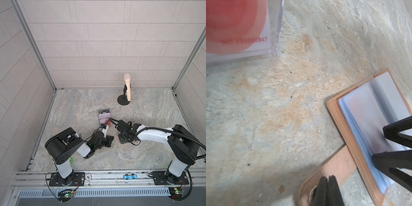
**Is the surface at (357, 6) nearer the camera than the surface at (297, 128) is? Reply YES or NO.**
NO

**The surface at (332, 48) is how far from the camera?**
I'd say 152 millimetres.

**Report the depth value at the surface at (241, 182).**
It's roughly 77 millimetres from the lens.

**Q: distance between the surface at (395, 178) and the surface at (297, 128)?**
Looks like 90 millimetres.

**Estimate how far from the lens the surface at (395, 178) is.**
102 millimetres or so.

